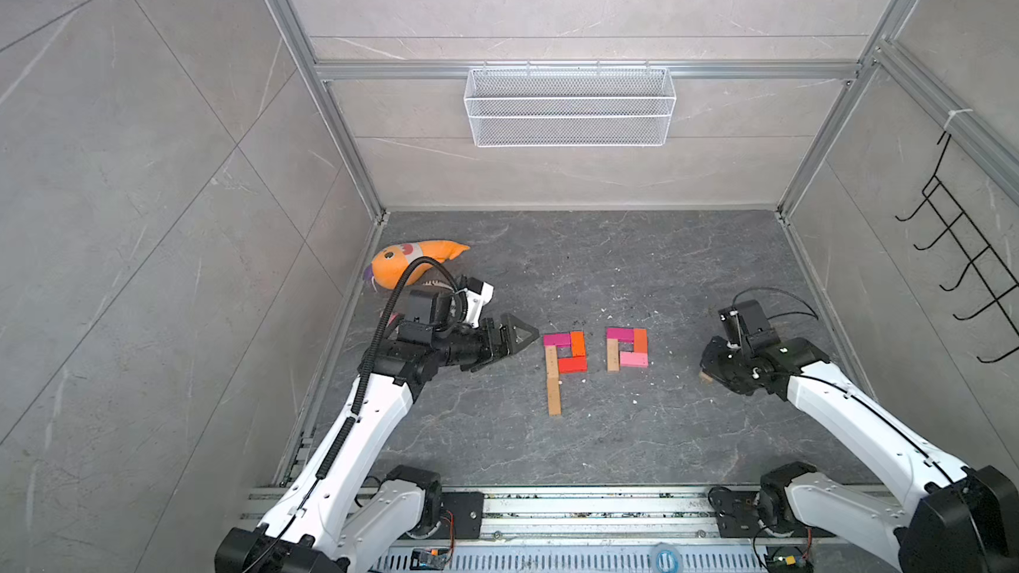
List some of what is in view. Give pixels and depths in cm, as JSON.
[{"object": "dark orange block", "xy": [640, 338], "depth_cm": 96.5}, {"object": "pink block", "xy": [627, 359], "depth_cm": 92.8}, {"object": "red block", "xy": [576, 362], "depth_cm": 93.4}, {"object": "black wire hook rack", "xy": [955, 220], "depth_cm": 73.7}, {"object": "white wire basket", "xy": [545, 115], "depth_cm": 95.2}]
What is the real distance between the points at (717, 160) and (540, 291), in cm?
58.4
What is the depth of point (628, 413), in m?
0.87
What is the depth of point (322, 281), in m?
1.01
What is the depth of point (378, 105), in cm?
101.9
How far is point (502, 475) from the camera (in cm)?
79.6
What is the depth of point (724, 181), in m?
1.21
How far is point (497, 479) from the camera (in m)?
0.79
